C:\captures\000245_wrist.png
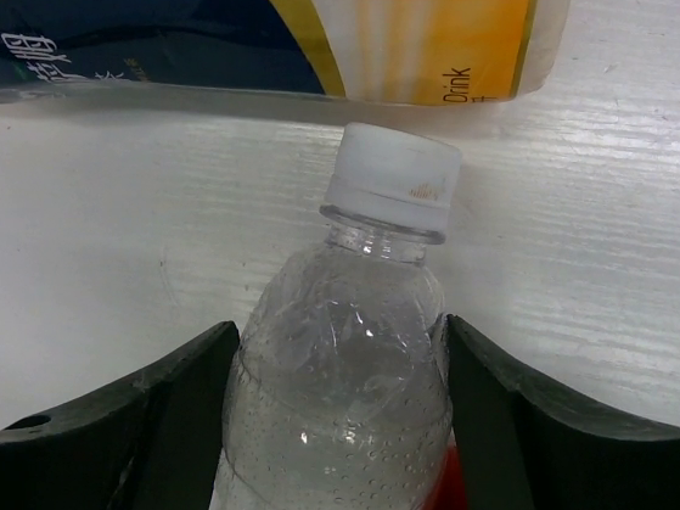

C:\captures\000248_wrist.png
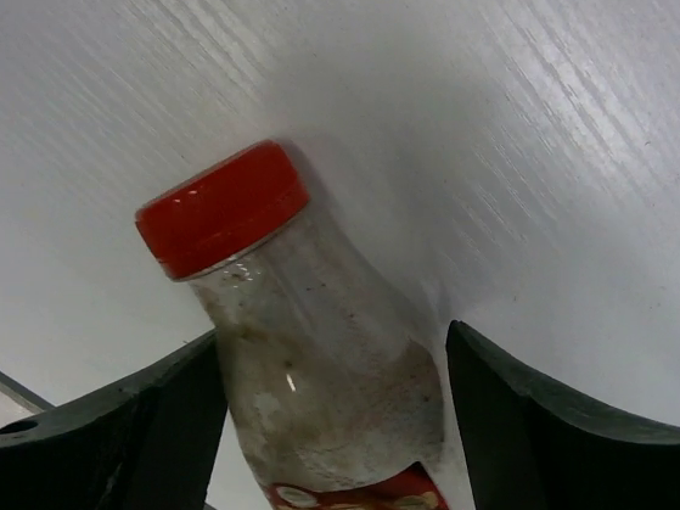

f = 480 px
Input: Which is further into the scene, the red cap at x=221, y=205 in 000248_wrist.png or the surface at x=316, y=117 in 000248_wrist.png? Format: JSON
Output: {"answer": "surface at x=316, y=117 in 000248_wrist.png"}
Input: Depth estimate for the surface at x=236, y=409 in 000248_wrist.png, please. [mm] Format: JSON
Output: {"answer_mm": 123}
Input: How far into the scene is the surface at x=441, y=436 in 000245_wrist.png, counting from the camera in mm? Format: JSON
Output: {"answer_mm": 130}
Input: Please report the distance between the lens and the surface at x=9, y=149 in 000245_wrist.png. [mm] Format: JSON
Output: {"answer_mm": 179}
